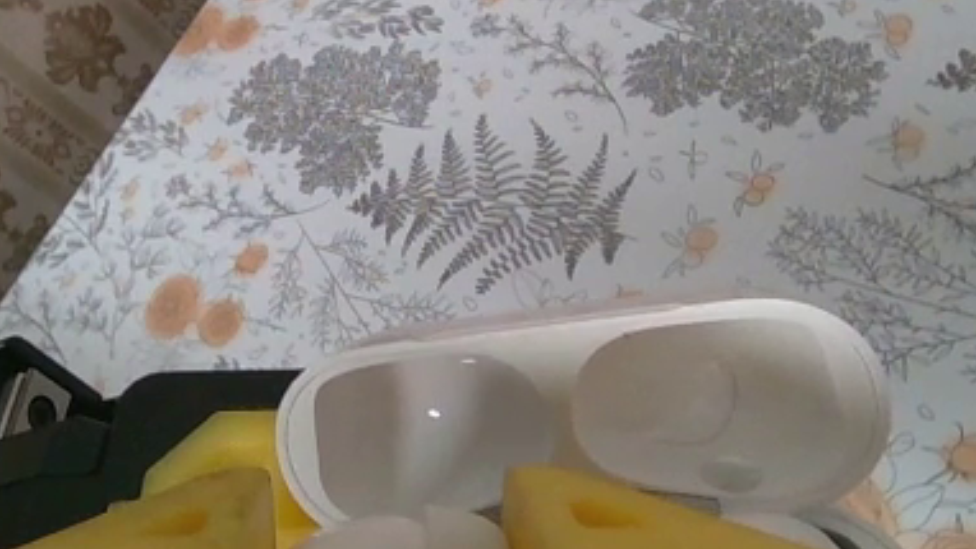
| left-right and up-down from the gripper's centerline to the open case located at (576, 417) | 1.8 centimeters to the right; 0.6 centimeters up |
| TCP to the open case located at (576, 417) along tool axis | 0.7 centimeters |
